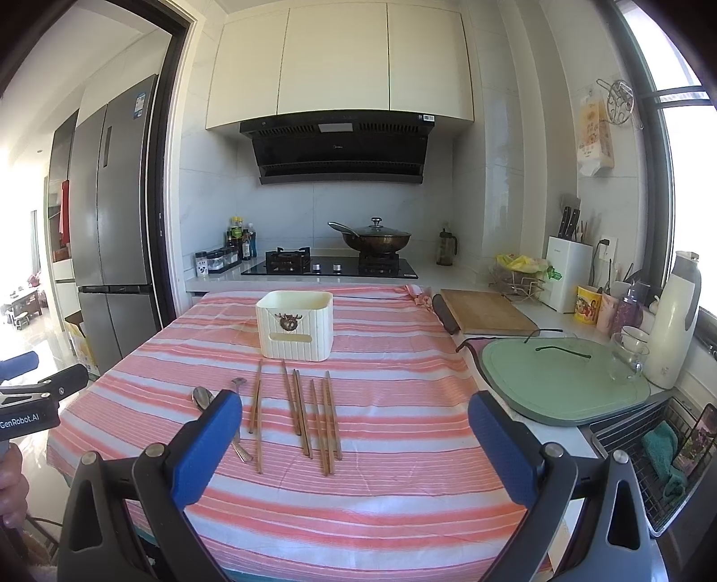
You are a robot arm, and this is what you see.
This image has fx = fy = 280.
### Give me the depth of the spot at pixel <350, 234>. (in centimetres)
115.2

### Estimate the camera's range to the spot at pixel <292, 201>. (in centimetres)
147.0

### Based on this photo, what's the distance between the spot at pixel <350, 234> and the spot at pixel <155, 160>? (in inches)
36.5

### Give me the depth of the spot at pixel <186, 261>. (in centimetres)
104.6

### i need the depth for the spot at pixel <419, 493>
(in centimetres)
28.6

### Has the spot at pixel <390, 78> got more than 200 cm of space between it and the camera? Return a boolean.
false

